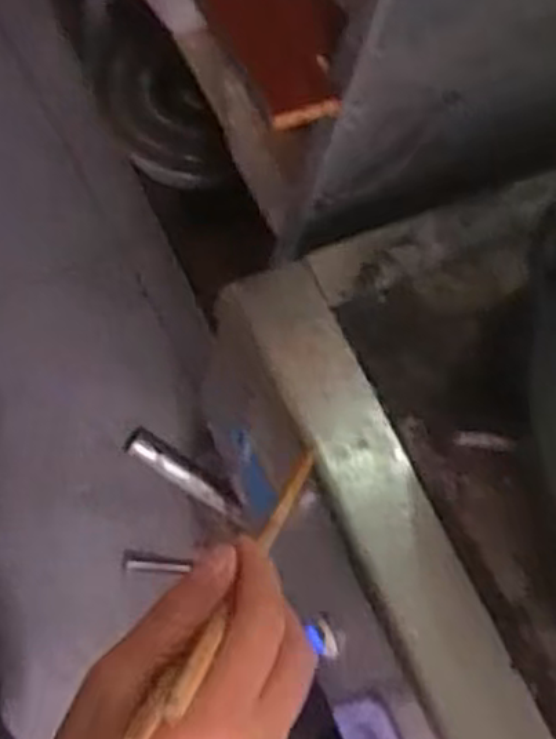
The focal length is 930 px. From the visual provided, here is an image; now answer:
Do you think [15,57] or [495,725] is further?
[15,57]

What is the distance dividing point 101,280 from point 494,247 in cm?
74.2

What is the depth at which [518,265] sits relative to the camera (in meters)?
0.835

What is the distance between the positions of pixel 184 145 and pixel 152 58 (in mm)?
134

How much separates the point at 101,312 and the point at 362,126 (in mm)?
757

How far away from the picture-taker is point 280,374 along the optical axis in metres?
0.774

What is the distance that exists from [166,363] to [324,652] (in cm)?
62.2

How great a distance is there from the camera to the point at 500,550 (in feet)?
2.431

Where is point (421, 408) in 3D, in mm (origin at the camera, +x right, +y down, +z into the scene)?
(113, 28, 769)

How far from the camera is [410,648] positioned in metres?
0.718

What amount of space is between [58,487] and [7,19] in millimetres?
765

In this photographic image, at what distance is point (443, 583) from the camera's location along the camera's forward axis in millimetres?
733

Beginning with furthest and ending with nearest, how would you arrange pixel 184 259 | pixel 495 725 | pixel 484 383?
1. pixel 184 259
2. pixel 484 383
3. pixel 495 725

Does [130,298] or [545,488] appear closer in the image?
[545,488]

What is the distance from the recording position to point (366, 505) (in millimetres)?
751

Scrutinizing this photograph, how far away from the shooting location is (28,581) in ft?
4.528

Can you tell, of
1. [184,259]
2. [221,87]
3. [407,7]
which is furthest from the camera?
[184,259]

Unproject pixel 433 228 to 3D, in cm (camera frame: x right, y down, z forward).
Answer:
(13.7, -12.9, 83.3)

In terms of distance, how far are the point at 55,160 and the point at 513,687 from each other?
1049 mm

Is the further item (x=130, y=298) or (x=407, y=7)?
(x=130, y=298)

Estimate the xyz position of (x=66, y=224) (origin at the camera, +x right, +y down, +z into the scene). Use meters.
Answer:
(-0.334, -0.231, 1.421)

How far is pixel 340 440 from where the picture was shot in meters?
0.764

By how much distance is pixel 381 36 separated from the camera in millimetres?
634
